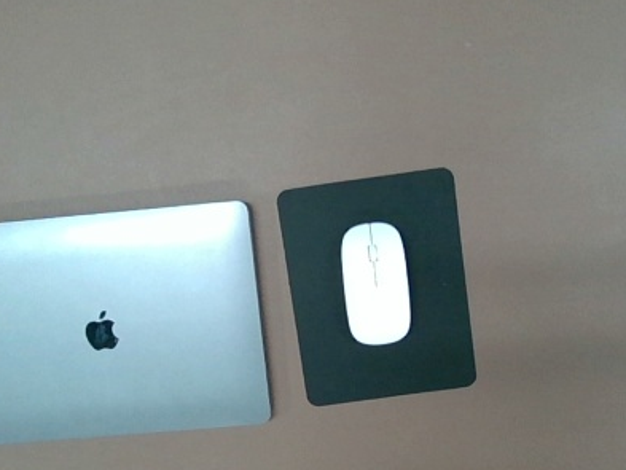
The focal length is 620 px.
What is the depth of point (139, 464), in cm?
60.8
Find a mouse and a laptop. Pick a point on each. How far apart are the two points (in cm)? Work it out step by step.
Mouse: at (375, 274), depth ≈ 56.3 cm
Laptop: at (88, 324), depth ≈ 58.0 cm
Offset across the image ≈ 27.4 cm
Depth offset = 58.0 - 56.3 = 1.7 cm
Total distance = √(offset across the image² + depth offset²) = √(27.4² + 1.7²) = 27.5 cm
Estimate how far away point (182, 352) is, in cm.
58.5
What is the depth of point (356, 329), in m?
0.57
